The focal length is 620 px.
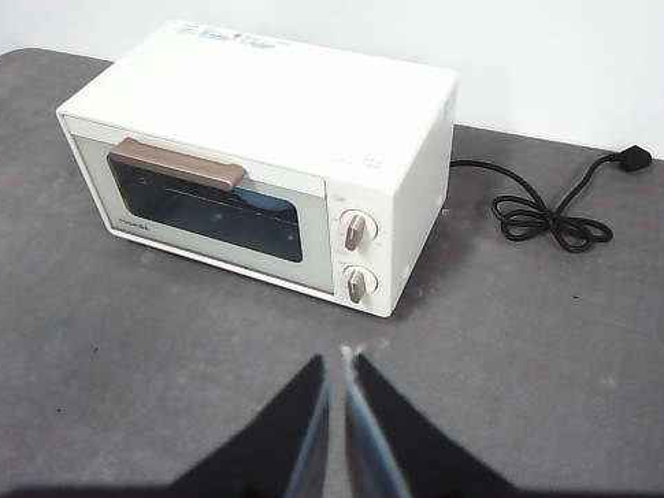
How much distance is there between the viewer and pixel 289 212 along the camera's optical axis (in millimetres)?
585

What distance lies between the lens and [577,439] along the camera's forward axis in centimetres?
57.0

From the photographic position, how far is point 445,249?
0.74 metres

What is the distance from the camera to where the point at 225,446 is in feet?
0.29

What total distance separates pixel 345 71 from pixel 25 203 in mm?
474

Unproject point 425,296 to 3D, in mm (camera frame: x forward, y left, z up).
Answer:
(694, -105, -53)

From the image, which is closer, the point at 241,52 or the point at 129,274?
the point at 241,52

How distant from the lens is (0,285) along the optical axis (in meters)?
0.72

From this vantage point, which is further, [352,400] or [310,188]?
[310,188]

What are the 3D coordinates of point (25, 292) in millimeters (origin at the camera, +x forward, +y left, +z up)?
(716, 351, -50)

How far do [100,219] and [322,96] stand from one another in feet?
1.18

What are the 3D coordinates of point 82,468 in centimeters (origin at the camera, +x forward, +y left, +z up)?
(56.8, 22.7, -20.0)

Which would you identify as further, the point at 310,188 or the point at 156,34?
the point at 156,34

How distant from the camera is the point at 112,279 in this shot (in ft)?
2.38

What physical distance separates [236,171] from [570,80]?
1.613 ft

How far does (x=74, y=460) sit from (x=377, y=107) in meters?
0.44

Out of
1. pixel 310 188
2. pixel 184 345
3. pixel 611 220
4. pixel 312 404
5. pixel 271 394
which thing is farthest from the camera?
pixel 611 220

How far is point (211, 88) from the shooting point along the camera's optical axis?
637 mm

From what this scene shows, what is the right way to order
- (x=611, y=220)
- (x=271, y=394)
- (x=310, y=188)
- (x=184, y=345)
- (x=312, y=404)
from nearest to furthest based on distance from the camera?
(x=312, y=404)
(x=310, y=188)
(x=271, y=394)
(x=184, y=345)
(x=611, y=220)

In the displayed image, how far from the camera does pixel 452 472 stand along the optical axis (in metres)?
0.08

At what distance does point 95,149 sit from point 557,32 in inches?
22.20

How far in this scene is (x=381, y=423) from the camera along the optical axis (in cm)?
9.6

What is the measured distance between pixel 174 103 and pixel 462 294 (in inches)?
14.55
